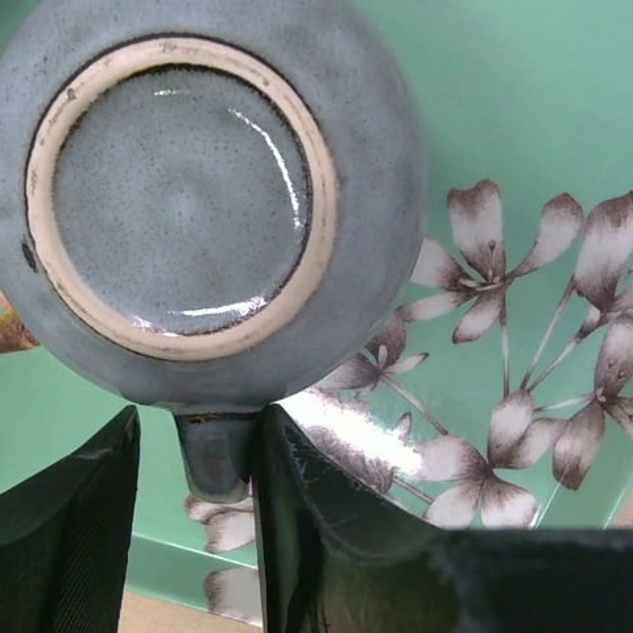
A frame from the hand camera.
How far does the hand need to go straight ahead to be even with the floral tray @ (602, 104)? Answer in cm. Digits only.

8

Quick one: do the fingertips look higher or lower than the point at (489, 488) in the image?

higher

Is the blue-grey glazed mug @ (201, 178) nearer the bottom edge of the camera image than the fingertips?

no

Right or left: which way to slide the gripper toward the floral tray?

right

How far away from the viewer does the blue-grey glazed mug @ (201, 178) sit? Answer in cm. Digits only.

10

